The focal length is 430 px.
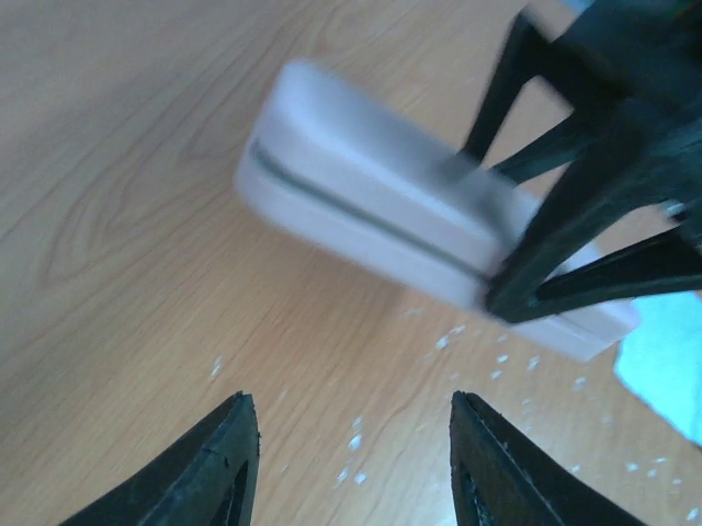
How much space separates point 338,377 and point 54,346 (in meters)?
0.134

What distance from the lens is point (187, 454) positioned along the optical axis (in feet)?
0.222

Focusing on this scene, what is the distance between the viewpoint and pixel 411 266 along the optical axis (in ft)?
0.450

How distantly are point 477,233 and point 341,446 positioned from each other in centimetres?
13.9

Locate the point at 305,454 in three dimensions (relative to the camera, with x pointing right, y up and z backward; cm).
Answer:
(-2.0, -9.3, -20.8)

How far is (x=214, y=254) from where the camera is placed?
9.16 inches

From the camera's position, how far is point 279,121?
113mm

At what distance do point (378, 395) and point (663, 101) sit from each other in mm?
183

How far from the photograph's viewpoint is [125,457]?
0.182 metres

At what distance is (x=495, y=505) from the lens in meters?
0.071

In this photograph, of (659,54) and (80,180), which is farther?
(80,180)

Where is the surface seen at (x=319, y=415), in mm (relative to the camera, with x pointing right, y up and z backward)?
(-14, -77, -218)

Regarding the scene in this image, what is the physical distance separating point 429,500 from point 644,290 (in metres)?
0.158

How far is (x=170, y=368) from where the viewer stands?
20.2 cm

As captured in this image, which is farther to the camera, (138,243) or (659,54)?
(138,243)

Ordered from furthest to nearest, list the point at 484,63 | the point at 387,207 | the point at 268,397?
the point at 484,63 > the point at 268,397 > the point at 387,207

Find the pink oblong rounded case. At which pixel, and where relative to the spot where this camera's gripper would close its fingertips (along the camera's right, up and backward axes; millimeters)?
(368, 214), offset (5, 50, -32)

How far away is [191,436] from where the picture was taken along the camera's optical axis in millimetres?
74
